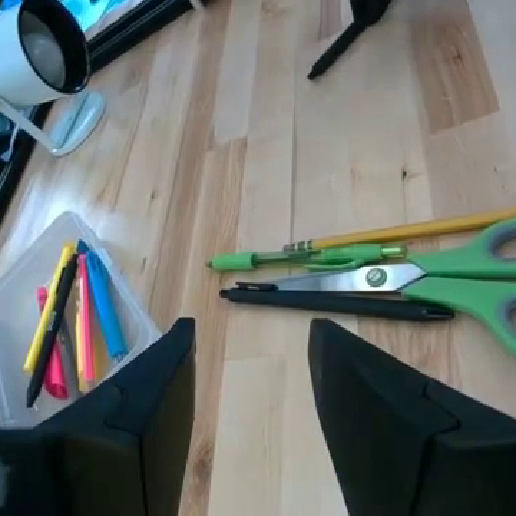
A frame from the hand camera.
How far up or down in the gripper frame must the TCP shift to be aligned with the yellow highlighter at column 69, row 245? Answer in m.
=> 0.082 down
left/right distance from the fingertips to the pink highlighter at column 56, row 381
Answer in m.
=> 0.132 to the left
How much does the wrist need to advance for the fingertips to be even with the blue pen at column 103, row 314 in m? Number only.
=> 0.230
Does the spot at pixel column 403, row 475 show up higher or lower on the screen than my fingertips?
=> lower
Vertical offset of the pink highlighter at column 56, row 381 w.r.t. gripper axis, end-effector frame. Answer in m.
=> 0.151 down
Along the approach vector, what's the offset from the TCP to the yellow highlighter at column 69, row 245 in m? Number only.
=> 0.329
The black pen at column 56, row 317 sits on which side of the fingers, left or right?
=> left
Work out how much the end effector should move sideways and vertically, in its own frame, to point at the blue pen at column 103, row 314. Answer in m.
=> 0.097 to the left, 0.106 down
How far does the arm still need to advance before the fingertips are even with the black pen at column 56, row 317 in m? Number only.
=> 0.252
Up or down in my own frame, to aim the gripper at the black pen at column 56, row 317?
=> down
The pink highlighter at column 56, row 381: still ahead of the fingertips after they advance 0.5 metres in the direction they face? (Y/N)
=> N
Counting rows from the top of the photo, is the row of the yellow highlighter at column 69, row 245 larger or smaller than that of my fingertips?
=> smaller
